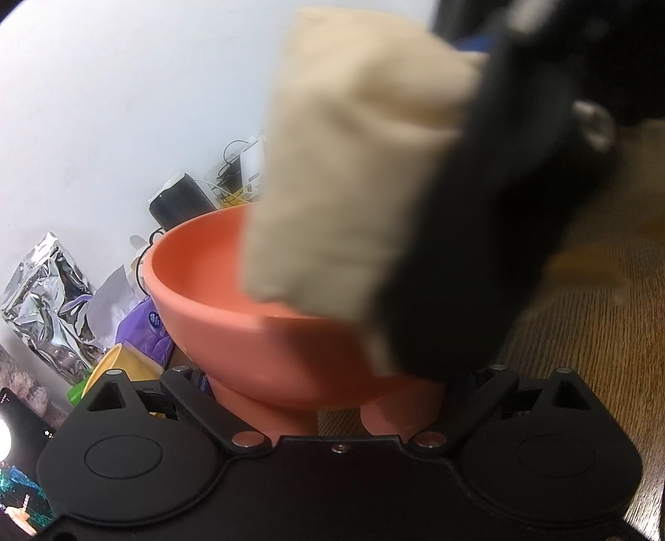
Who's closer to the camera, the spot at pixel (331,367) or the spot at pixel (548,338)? The spot at pixel (331,367)
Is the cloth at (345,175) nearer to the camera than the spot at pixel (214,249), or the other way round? The cloth at (345,175)
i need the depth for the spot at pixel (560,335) 12.8 cm
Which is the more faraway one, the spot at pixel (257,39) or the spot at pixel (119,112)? The spot at pixel (257,39)
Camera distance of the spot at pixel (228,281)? 15.5 cm
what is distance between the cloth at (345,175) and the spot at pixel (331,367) 4.5 cm
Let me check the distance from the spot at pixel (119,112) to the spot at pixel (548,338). 75.8 cm
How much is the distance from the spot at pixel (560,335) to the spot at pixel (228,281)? 17.6 cm
